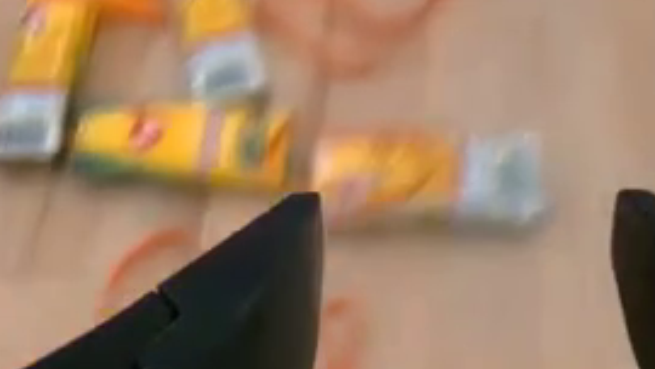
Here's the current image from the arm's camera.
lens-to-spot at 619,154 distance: 14 inches.
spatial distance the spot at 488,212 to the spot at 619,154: 3 inches.
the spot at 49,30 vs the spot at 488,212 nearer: The spot at 488,212.
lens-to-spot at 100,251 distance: 14 inches.
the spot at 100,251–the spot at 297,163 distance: 4 inches.
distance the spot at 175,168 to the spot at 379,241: 4 inches.
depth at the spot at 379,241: 13 inches.
